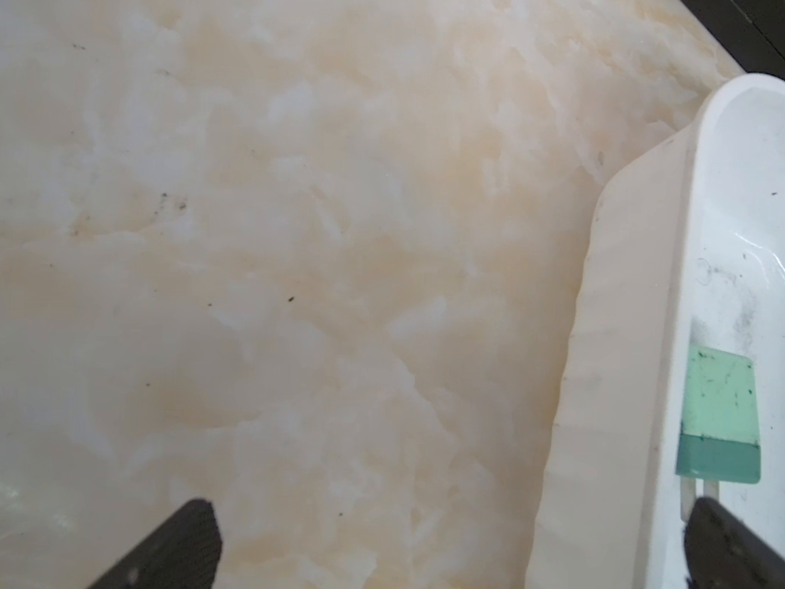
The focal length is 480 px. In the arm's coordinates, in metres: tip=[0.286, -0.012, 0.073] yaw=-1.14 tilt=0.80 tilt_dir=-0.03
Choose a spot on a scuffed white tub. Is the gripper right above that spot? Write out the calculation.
Scuffed white tub: at (766, 247)
Going straight down, the gripper lands at: (370, 472)
Offset right in the picture ≈ 0.196 m
Offset up in the picture ≈ 0.086 m
Picture right, in the arm's axes = (cos(yaw), sin(yaw)) = (cos(-1.14), sin(-1.14)) = (0.418, -0.909)
Picture up, in the arm's axes = (-sin(yaw), cos(yaw)) = (0.909, 0.418)
Move = offset right · picture right + offset up · picture up = 0.196 · (0.418, -0.909) + 0.086 · (0.909, 0.418) = (0.160, -0.142) m
Target = tip + move = (0.286, -0.012) + (0.160, -0.142) = (0.446, -0.154) m
Distance to move = √(0.160² + (-0.142)²) = 0.214 m
Lined up (within 0.02 m)? 0.214 ≥ 0.02, so no
